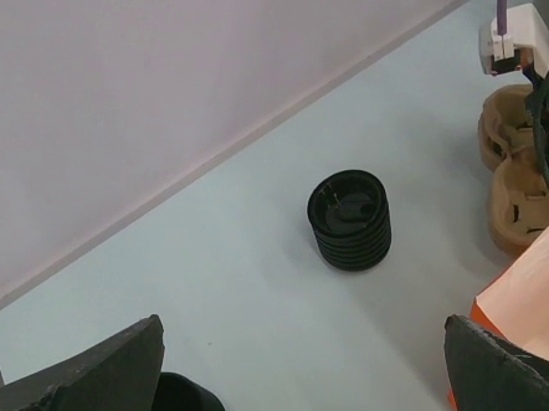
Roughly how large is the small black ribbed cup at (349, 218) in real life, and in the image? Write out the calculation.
Actual span ≈ 11.7 cm
Endpoints: (338, 172), (363, 270)
Span in the image = √((363 − 338)² + (270 − 172)²) = 101 px
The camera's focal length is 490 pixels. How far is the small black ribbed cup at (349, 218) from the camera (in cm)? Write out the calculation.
Distance = focal length × actual span / span in the image = 490 × 11.7 / 101 = 56.8 cm
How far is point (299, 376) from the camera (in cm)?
54.9
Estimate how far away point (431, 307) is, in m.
0.555
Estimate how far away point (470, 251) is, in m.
0.577
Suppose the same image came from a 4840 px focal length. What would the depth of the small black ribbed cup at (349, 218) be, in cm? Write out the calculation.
Distance = focal length × actual span / span in the image = 4840 × 11.7 / 101 = 560.7 cm
